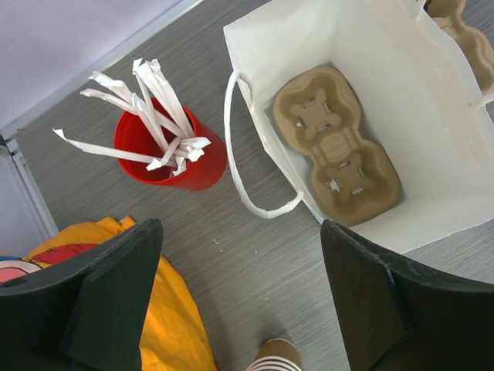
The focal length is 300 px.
Q: would 8.8 cm of forward travel leave the gripper short of the bag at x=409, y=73
(Y/N)
A: Y
Q: fingers to the tan-brown paper cup how far
(Unit: centimeters) Round it.
A: 31 cm
Q: Could you tell me how far to the left or right the bag is from the fingers, in centimeters? Round it.
A: right: 14 cm
